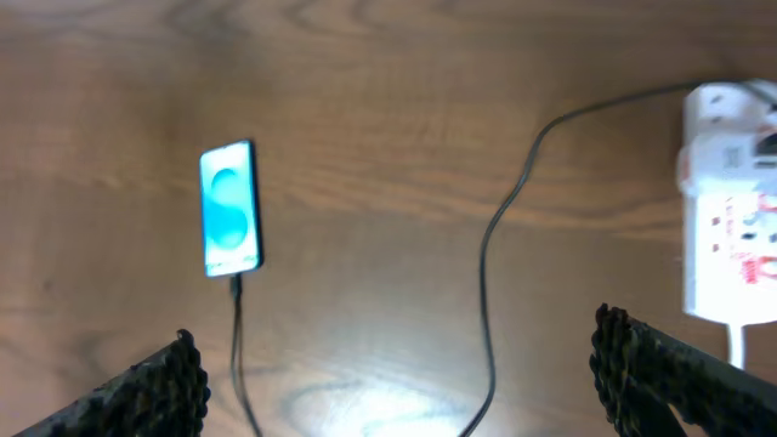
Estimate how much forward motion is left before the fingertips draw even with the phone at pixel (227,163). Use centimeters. Roughly 39.4 cm
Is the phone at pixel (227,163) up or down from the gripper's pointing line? Down
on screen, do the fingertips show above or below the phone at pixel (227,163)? Below
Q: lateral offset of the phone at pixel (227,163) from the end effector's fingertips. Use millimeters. Left: 196 mm
